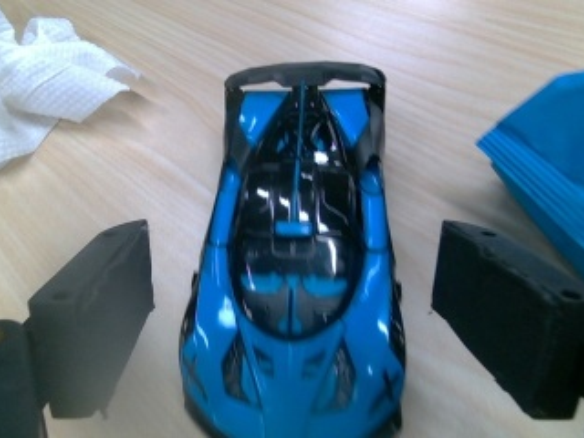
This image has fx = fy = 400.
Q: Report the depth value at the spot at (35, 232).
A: 17.1 centimeters
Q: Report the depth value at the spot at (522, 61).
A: 22.0 centimeters
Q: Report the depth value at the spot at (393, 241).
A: 16.0 centimeters
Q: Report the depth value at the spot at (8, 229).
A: 17.3 centimeters
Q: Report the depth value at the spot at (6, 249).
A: 16.6 centimeters
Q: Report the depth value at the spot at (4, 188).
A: 18.7 centimeters
